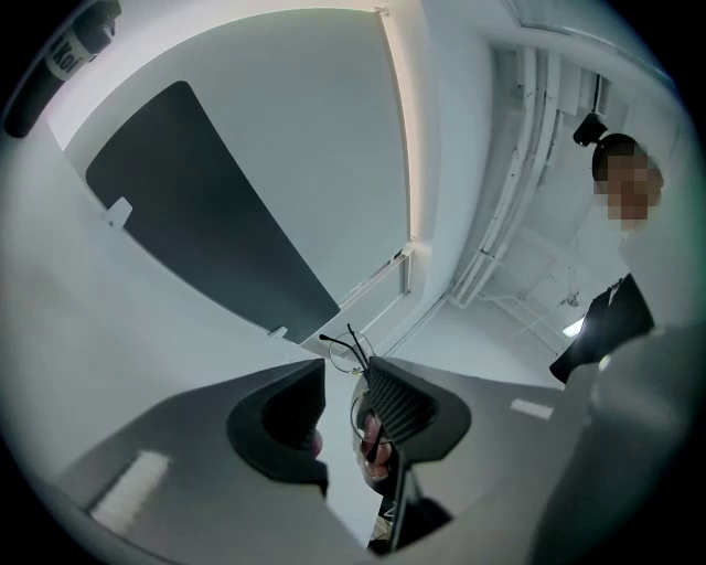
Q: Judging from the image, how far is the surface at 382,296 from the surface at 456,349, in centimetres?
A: 183 centimetres
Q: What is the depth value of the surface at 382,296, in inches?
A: 58 inches
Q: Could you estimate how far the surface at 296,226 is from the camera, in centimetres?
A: 57 centimetres
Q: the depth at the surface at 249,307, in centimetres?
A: 43 centimetres
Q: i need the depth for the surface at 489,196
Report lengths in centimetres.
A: 125 centimetres
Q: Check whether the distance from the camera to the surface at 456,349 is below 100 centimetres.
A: nope
